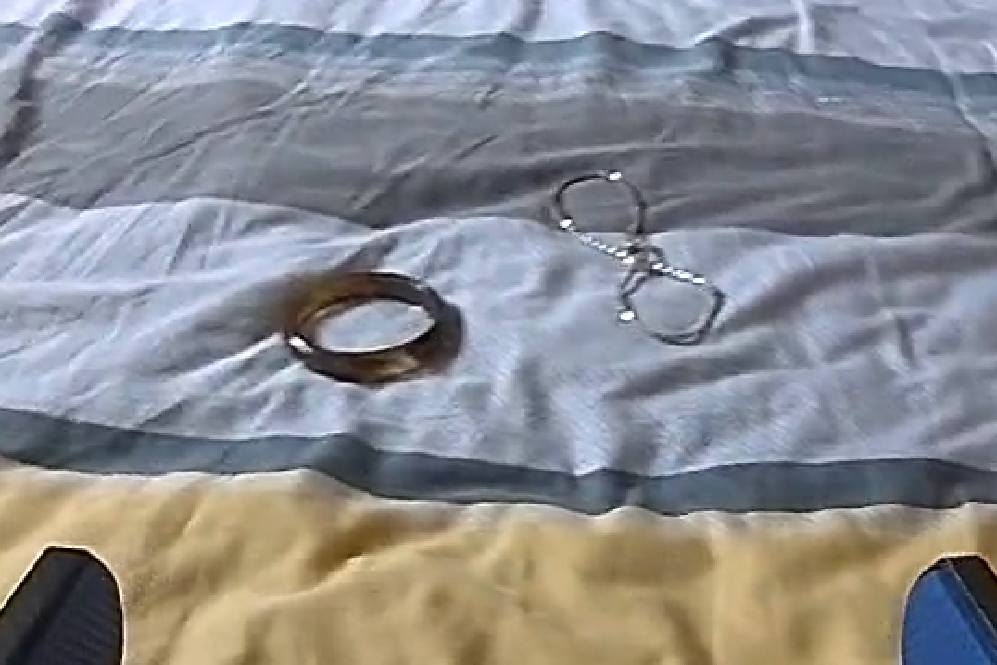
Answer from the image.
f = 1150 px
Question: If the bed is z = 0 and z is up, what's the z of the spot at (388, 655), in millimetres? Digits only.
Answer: 0

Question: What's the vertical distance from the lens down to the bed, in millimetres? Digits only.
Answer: 302

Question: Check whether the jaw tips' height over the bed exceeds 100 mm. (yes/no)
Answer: yes

